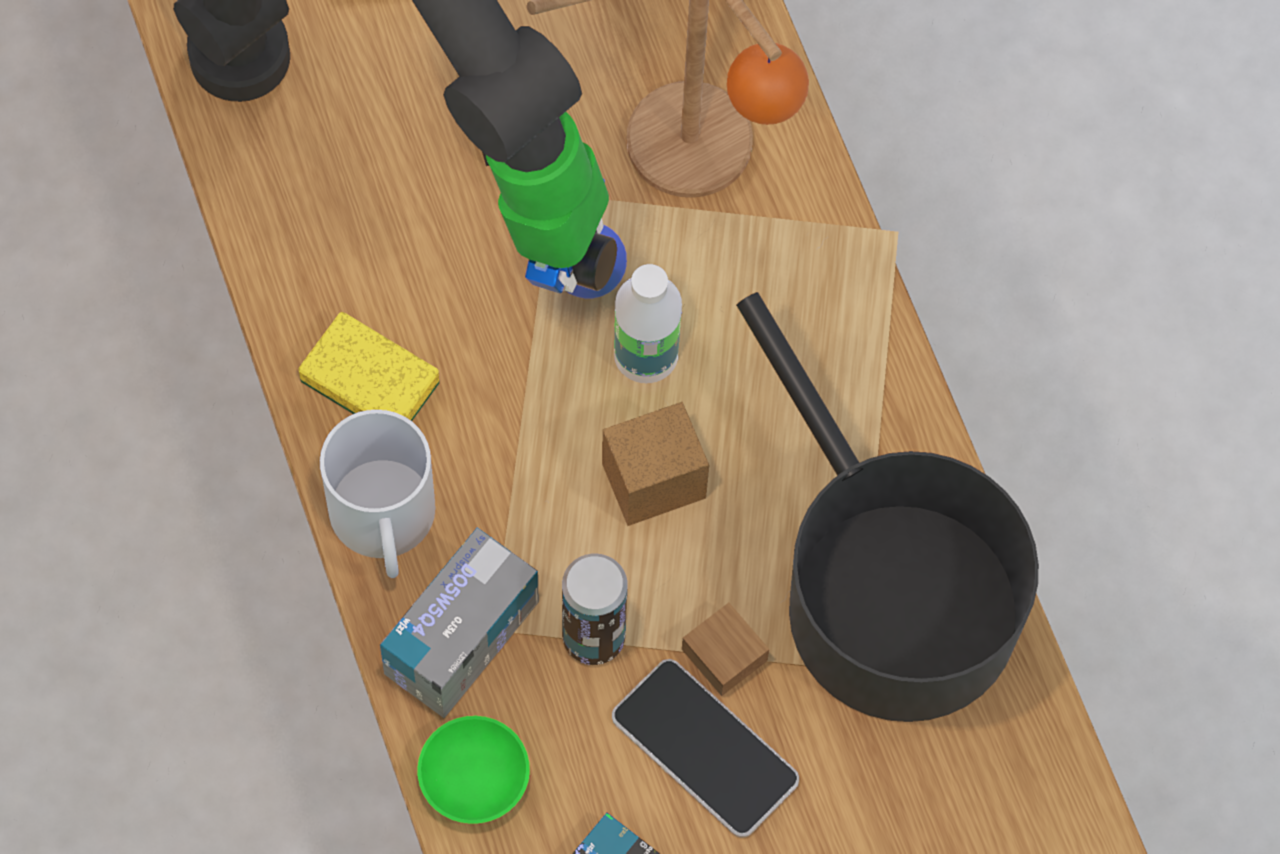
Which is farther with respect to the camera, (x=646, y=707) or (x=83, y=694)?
(x=83, y=694)

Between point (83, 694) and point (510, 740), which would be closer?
point (510, 740)

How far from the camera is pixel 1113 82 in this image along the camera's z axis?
3906 mm

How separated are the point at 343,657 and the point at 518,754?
800 millimetres

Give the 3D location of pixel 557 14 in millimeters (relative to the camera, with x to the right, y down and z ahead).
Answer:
(-75, -374, 3140)

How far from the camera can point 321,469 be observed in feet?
9.351

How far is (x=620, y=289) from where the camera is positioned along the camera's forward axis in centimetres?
291.6

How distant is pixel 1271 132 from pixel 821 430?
121.7cm

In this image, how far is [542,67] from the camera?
2499 mm

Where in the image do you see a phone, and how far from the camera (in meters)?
[705, 748], 2.870 meters

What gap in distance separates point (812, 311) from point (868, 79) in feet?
3.035

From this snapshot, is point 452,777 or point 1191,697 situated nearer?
point 452,777

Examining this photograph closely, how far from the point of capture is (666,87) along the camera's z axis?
10.165ft

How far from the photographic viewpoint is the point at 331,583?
292.9 centimetres

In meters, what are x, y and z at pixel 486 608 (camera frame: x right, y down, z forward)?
(-0.126, 0.148, 2.836)

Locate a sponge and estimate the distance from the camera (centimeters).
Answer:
(367, 371), 297.4 centimeters

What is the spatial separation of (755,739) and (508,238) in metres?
0.508

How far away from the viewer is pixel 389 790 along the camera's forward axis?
357.5 centimetres

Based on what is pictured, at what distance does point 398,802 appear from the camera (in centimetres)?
357.0
